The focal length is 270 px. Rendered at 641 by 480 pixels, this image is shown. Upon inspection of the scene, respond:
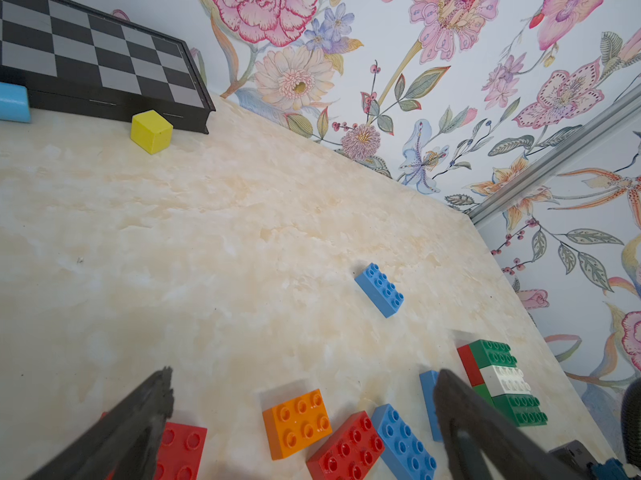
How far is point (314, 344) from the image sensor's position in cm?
27.9

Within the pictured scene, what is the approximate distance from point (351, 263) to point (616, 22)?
616 millimetres

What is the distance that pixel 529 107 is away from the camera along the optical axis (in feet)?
1.95

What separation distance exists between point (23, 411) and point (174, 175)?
22.2 cm

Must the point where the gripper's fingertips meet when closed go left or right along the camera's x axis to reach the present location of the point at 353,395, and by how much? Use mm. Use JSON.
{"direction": "right", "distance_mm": 37}

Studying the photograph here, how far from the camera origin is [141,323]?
0.662 ft

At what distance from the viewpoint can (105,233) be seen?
222mm

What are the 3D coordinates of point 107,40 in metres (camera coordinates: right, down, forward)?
(-0.257, -0.225, 0.303)

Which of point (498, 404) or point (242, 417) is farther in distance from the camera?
point (498, 404)

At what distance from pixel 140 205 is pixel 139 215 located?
12 mm

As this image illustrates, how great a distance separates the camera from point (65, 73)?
24.3cm

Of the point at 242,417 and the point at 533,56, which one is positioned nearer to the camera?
the point at 242,417

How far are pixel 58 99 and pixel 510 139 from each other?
817 mm

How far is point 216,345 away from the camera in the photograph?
0.22 meters

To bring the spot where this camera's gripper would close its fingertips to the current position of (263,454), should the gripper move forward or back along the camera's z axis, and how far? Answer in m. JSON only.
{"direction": "forward", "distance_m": 0.105}

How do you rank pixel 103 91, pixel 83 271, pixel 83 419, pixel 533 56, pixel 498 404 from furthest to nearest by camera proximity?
pixel 533 56 → pixel 498 404 → pixel 103 91 → pixel 83 271 → pixel 83 419

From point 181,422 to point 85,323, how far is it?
9.4 centimetres

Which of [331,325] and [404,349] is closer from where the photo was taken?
[331,325]

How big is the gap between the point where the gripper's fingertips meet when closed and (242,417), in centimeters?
14.7

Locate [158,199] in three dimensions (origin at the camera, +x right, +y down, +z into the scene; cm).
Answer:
(-16.9, -3.9, 26.9)

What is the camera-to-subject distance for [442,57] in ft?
1.60

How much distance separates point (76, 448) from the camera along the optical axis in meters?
0.06

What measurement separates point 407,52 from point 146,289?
1.702ft

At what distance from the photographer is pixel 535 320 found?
67.8cm

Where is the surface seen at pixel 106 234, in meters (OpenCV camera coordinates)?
(-0.186, -0.005, 0.222)

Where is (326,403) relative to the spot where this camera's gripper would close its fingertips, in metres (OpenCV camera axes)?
(0.011, 0.092, 0.155)

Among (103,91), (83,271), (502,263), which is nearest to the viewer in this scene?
(83,271)
